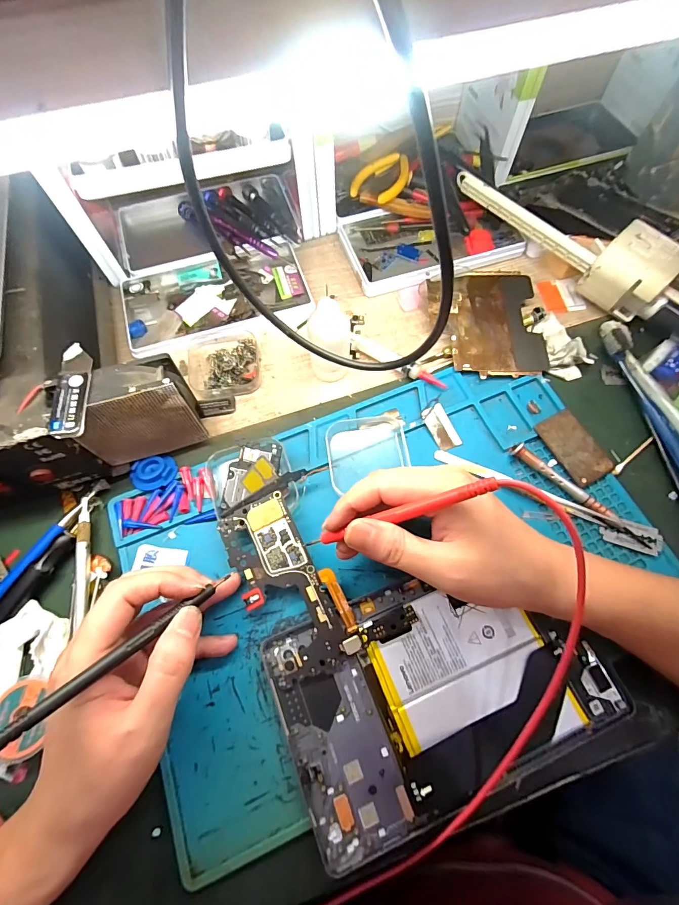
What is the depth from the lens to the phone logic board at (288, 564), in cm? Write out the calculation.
Edges: (239, 504), (339, 659)
Actual span parallel to the image plane ~ 13.0 cm
Span in pixels = sqrt((339 - 239)**2 + (659 - 504)**2) = 184 px
Focal length ~ 380 px
Depth = focal length * actual span / span in pixels = 380 * 13.0 / 184 = 26.8 cm
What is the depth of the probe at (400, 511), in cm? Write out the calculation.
Edges: (320, 540), (499, 483)
Actual span parallel to the image plane ~ 10.4 cm
Span in pixels = sqrt((499 - 320)**2 + (540 - 483)**2) = 188 px
Depth = focal length * actual span / span in pixels = 380 * 10.4 / 188 = 21.0 cm
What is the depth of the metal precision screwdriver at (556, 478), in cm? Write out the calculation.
Edges: (513, 446), (613, 519)
Actual span parallel to the image plane ~ 9.7 cm
Span in pixels = sqrt((613 - 513)**2 + (519 - 446)**2) = 124 px
Depth = focal length * actual span / span in pixels = 380 * 9.7 / 124 = 29.7 cm
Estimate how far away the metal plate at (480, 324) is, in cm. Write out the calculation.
Edges: (427, 296), (534, 296)
Actual span parallel to the image plane ~ 9.9 cm
Span in pixels = 534 - 427 = 107 px
Depth = focal length * actual span / span in pixels = 380 * 9.9 / 107 = 35.2 cm
